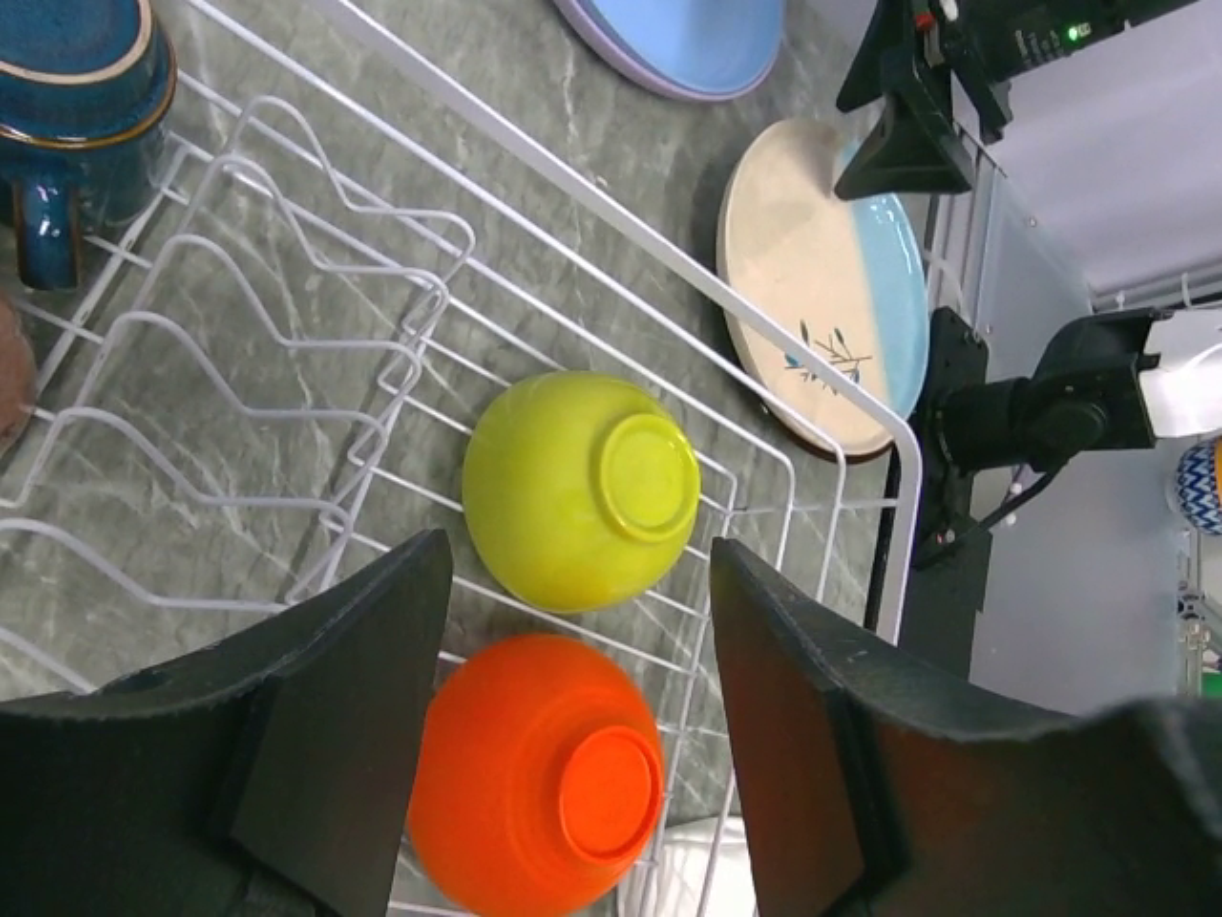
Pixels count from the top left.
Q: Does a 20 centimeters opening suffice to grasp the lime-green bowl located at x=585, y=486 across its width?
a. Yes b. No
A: a.
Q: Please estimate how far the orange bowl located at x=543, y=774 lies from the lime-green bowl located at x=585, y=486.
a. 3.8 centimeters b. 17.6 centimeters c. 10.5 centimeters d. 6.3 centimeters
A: c.
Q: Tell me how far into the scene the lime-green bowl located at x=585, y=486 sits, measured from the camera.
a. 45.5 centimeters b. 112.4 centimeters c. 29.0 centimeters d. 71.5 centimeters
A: c.
